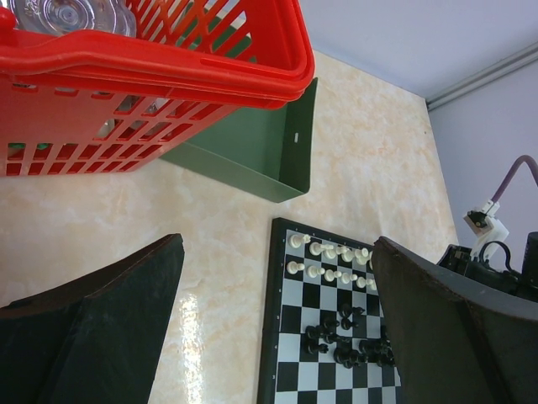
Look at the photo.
Prompt: The white pawn at (298, 240) on the left side of the tool?
Response: No

Prompt: Check whether the board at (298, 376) sits less than 70 cm away from the jaw tips.
Response: Yes

Prompt: How far to go forward till I'm level with the white pawn at (298, 240) in cm? Digits only.
Response: 16.1

